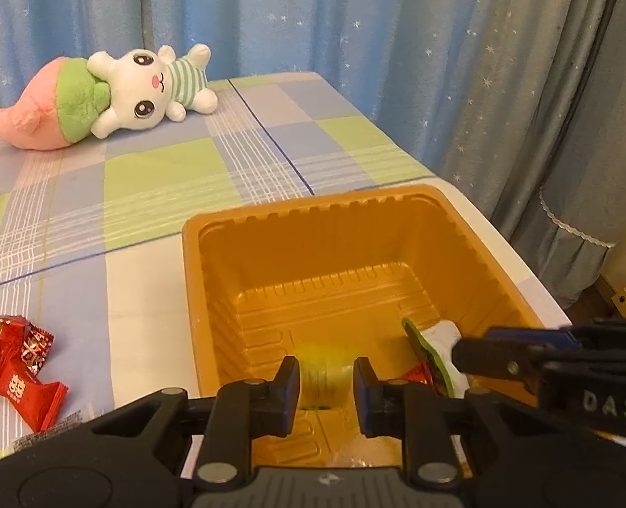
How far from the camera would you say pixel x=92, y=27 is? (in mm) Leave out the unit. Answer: 488
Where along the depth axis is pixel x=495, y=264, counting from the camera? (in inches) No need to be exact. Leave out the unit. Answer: 10
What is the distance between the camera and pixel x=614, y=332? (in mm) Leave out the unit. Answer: 139
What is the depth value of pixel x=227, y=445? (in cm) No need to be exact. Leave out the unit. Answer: 7
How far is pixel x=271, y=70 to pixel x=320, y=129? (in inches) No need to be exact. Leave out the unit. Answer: 12
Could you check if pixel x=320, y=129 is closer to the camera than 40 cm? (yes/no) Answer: no
